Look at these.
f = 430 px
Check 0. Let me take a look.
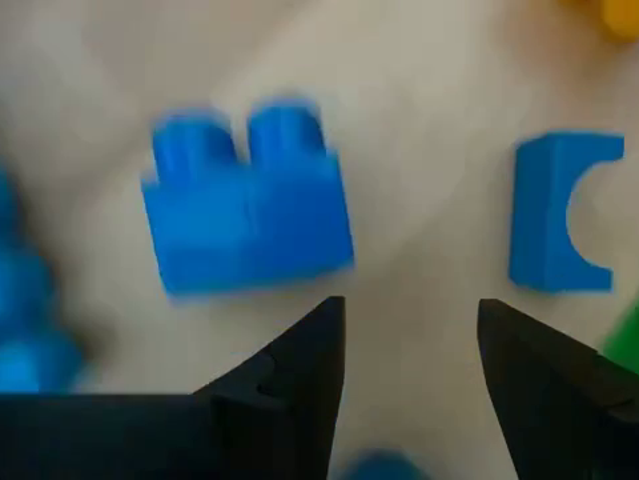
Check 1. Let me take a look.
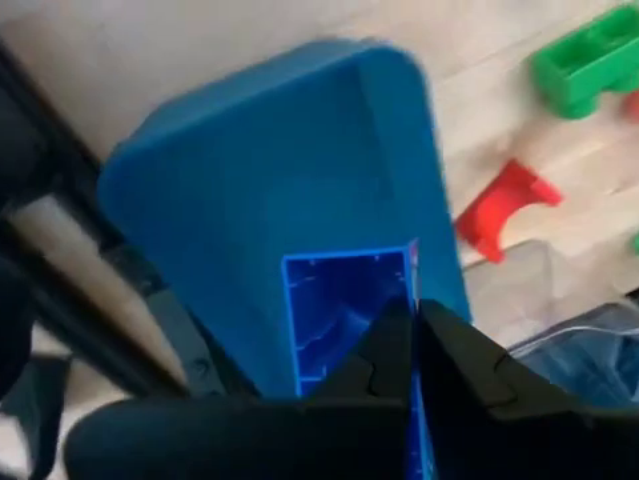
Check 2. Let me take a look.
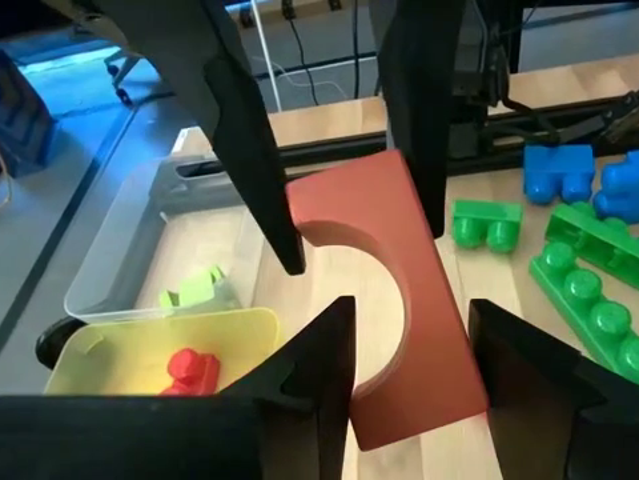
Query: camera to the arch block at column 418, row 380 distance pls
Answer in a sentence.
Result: It's 0.089 metres away.
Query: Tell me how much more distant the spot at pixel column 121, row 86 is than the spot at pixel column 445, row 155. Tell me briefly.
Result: 2.676 metres farther.
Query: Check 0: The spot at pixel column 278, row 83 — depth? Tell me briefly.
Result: Around 0.172 metres.
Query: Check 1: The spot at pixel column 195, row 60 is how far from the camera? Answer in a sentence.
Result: It's roughly 0.202 metres from the lens.
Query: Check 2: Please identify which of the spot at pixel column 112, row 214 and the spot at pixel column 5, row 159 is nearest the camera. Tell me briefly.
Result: the spot at pixel column 112, row 214
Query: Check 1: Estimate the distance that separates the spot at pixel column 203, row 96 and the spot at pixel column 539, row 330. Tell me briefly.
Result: About 0.354 metres apart.
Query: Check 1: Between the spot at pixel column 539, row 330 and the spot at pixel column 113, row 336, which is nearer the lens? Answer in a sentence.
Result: The closer one is the spot at pixel column 113, row 336.
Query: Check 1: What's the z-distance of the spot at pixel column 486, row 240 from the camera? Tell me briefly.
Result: Estimated at 0.277 metres.
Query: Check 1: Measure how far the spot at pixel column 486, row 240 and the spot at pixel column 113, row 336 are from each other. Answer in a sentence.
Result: I'd say 0.239 metres.
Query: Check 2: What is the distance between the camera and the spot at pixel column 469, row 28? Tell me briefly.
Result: Approximately 0.343 metres.
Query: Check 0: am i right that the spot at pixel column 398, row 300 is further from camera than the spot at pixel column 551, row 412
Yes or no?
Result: Yes
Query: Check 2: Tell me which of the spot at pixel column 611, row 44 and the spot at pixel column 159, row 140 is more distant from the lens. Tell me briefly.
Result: the spot at pixel column 159, row 140
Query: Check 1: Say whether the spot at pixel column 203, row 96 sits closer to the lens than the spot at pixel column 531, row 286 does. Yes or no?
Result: Yes
